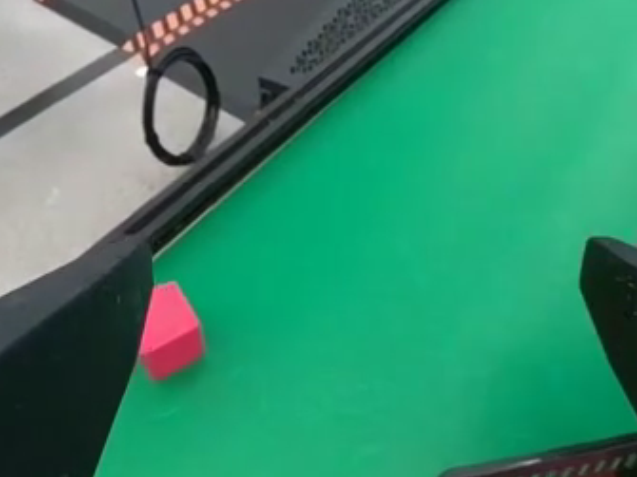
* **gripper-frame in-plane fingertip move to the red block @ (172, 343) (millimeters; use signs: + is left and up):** (77, -125)
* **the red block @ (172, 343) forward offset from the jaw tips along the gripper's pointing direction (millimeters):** 152
